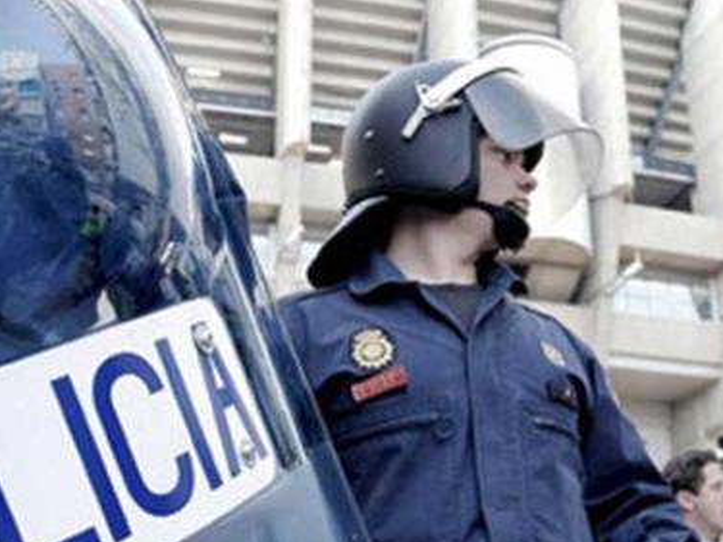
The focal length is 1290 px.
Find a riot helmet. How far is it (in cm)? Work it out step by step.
Position in the image: (434, 151)
Endpoints: (307, 271), (535, 89)
Size in pixels = √((535 - 307)² + (271 - 89)²) = 292 px
True size ≈ 36.2 cm
Distance = focal length · true size / size in pixels = 1290 · 36.2 / 292 = 159.9 cm
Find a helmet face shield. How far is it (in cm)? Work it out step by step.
Position in the image: (531, 120)
Endpoints: (469, 85), (598, 161)
Size in pixels = √((598 - 469)² + (161 - 85)²) = 150 px
True size ≈ 18.5 cm
Distance = focal length · true size / size in pixels = 1290 · 18.5 / 150 = 159.1 cm
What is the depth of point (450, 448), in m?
1.423
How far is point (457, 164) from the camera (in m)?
1.577
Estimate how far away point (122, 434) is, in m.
0.707
